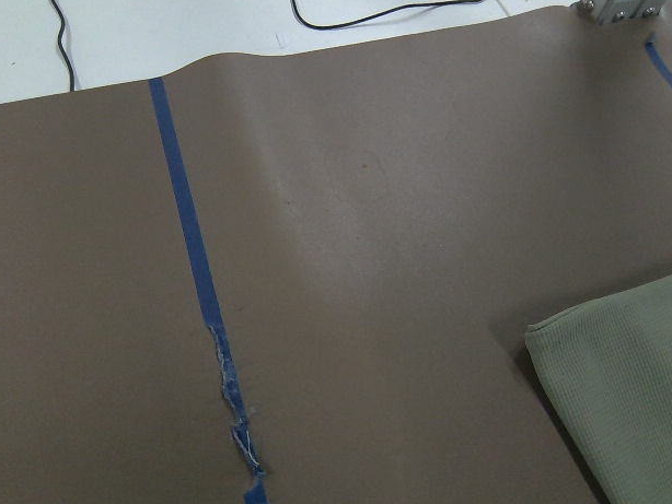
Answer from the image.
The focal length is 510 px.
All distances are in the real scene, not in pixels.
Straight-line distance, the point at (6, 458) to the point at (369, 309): 0.20 m.
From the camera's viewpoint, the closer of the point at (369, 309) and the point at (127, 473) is the point at (127, 473).
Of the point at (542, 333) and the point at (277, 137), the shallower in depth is the point at (542, 333).
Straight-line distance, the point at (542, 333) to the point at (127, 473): 0.23 m.
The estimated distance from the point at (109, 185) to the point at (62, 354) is 0.11 m.
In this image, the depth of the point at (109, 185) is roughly 0.33 m.
